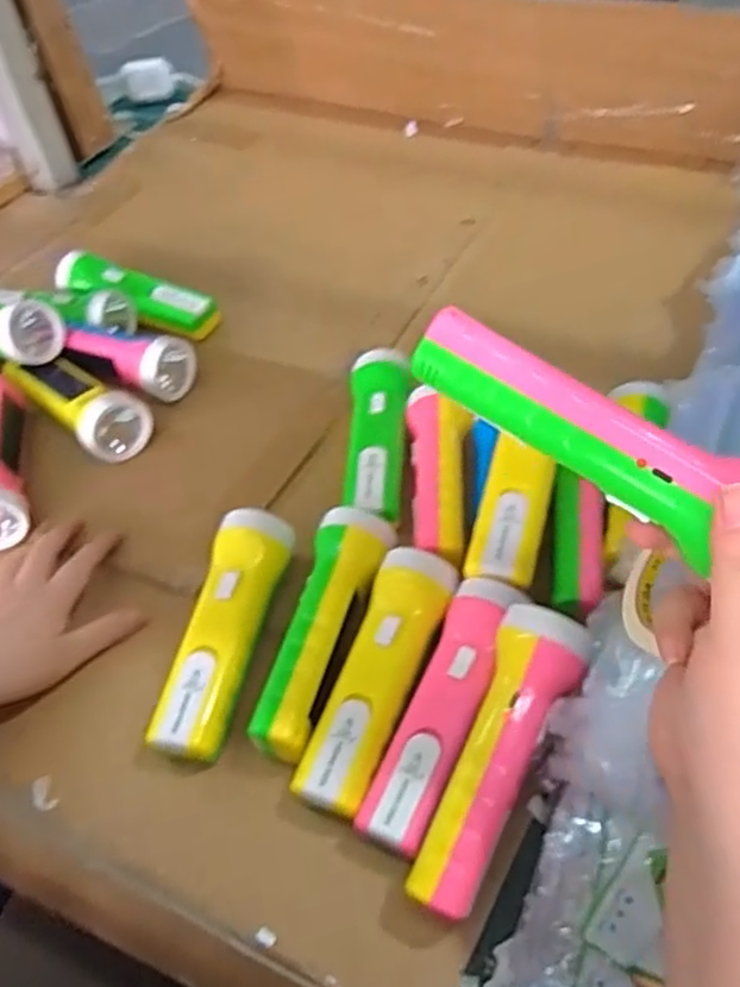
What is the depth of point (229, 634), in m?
0.504
